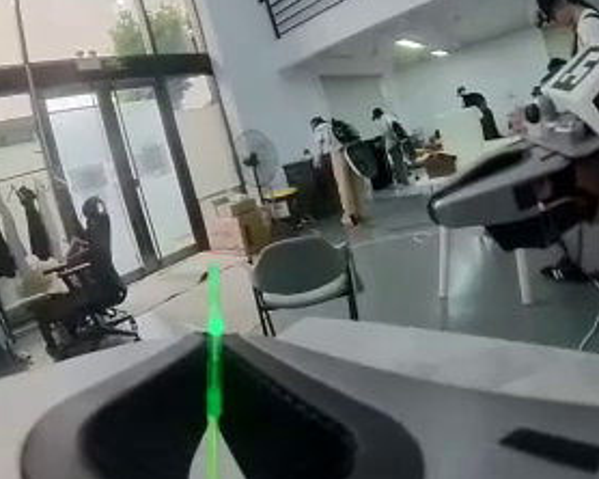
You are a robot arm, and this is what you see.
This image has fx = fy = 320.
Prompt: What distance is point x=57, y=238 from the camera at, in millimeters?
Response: 2339 millimeters

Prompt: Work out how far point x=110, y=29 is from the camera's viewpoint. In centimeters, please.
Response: 302.1 centimeters

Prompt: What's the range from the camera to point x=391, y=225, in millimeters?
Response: 3838 millimeters

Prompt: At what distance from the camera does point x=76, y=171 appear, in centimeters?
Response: 286.2 centimeters

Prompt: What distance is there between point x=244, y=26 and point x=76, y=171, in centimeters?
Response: 344.5 centimeters

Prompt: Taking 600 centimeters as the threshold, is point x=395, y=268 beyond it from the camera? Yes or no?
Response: no

